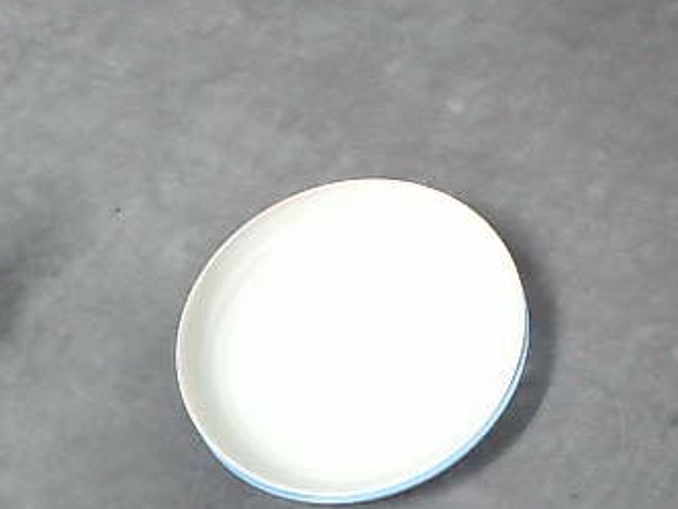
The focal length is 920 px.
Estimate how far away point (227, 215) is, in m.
0.625
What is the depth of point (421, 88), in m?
0.643
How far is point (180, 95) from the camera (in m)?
0.696
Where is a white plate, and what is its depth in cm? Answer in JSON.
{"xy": [354, 336], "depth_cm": 53.8}
